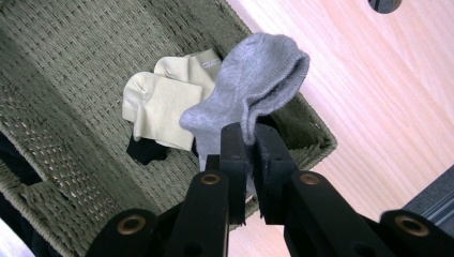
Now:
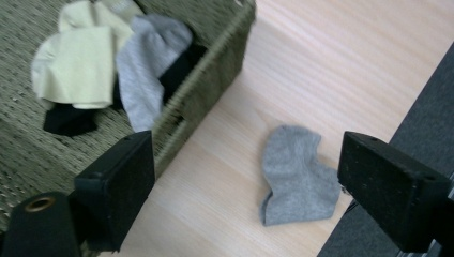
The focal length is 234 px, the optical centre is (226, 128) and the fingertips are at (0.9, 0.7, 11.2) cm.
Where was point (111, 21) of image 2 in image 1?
[201, 78]
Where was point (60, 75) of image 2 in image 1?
[152, 116]
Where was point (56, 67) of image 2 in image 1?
[150, 109]
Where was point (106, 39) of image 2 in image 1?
[197, 96]
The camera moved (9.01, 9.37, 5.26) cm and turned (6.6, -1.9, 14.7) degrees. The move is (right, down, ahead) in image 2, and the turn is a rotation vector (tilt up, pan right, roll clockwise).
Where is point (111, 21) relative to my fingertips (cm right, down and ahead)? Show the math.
In image 1: (201, 78)
Lens distortion: small
Corrected for the turn = (201, 78) rotated by (-6.6, 1.9, -14.7) degrees = (201, 112)
Disparity in y = 112 - 21 = 91 px
Pixels from centre = 112 - 128 = -16 px
Depth = (focal length × move down - pixels from centre × move ahead) / disparity = (234 × 9.37 - (-16) × 5.26) / 91 = (2192.58 - (-84.16)) / 91 = 2276.74 / 91 = 25.0 cm
Right of the camera ≈ -12.4 cm
Down from the camera ≈ -11.5 cm
From the fingertips = (right, down, depth) - fingertips = (-12.4, -11.5, 25.0) - (0.9, 0.7, 11.2) = (-13.3, -12.2, 13.8) cm
Between the fingers? no
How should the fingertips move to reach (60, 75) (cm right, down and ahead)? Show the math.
In image 1: (152, 116)
Lens distortion: small
Corrected for the turn = (152, 116) rotated by (-6.6, 1.9, -14.7) degrees = (163, 161)
Disparity in x = 163 - 60 = 103 px
Pixels from centre = 163 - 226 = -63 px
Depth = (focal length × move right - pixels from centre × move ahead) / disparity = (234 × 9.01 - (-63) × 5.26) / 103 = (2108.34 - (-331.38)) / 103 = 2439.72 / 103 = 23.7 cm
Right of the camera ≈ -17.0 cm
Down from the camera ≈ -5.4 cm
From the fingertips = (right, down, depth) - fingertips = (-17.0, -5.4, 23.7) - (0.9, 0.7, 11.2) = (-17.9, -6.1, 12.5) cm
Between the fingers? no
